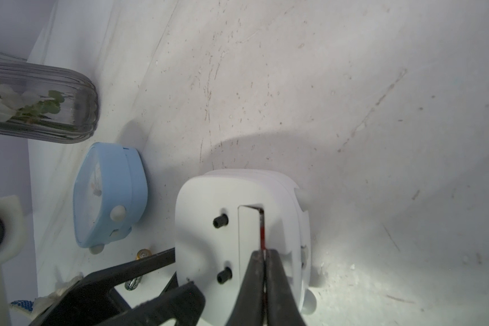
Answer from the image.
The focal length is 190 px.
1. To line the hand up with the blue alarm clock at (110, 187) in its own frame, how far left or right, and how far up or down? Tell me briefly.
You'd move 5.7 inches left and 0.8 inches down.
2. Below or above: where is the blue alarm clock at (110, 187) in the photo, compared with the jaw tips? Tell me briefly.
In the photo, the blue alarm clock at (110, 187) is above the jaw tips.
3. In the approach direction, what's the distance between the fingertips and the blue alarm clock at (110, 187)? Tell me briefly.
Still 3.3 inches.
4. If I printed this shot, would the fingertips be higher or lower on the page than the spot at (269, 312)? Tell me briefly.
In the shot, the fingertips appear higher than the spot at (269, 312).
